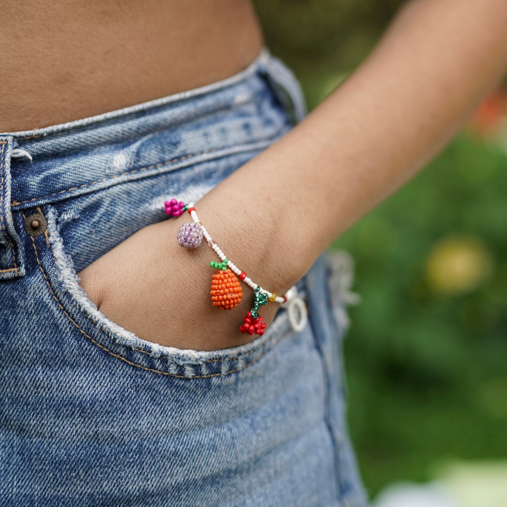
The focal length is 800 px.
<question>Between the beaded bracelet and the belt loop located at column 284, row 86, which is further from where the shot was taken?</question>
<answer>The belt loop</answer>
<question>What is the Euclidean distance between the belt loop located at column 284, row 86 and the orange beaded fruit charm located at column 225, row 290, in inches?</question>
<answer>5.2 in</answer>
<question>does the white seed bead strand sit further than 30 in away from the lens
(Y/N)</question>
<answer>N</answer>
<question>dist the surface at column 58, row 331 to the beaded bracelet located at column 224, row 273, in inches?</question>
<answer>2.7 in</answer>
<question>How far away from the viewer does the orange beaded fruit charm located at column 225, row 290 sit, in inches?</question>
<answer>12.2 in</answer>
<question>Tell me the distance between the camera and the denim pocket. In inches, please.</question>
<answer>12.8 in</answer>
